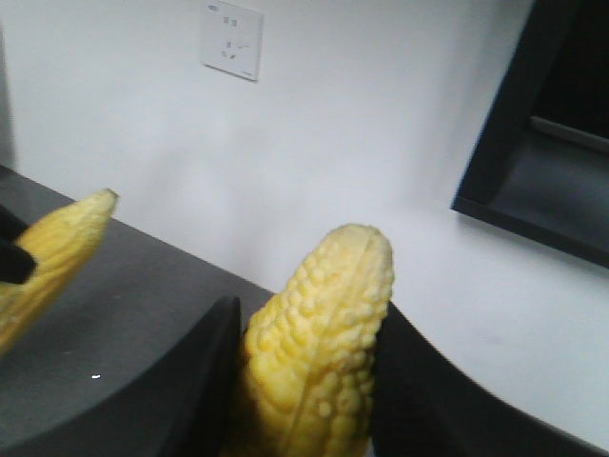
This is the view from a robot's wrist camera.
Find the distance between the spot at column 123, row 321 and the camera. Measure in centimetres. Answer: 71.8 cm
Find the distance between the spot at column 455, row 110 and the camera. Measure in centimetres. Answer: 56.8 cm
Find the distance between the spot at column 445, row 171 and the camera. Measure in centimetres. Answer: 60.6 cm
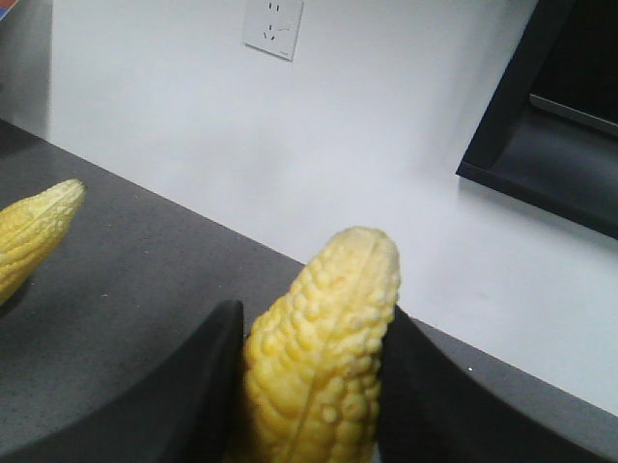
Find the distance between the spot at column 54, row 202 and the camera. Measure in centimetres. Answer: 33.3 cm
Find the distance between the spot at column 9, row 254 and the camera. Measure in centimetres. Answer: 32.0 cm
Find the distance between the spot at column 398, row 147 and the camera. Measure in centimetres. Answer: 73.9 cm
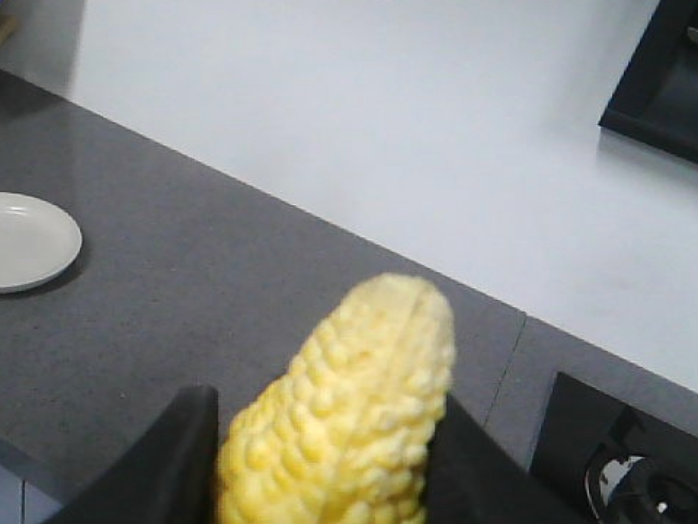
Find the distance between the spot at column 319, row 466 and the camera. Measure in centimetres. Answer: 9.7 cm
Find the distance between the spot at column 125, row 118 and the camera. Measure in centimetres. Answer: 121.2 cm
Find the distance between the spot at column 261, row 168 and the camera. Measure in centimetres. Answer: 114.9 cm
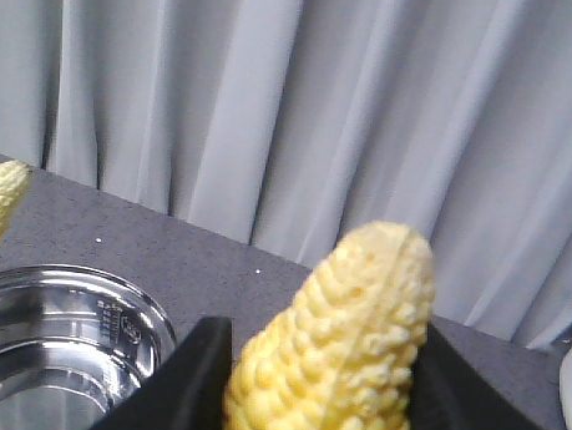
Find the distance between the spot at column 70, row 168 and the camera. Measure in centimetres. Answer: 95.5 cm
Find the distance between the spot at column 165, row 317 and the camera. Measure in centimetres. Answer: 60.5 cm
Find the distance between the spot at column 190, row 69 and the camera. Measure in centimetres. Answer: 81.7 cm
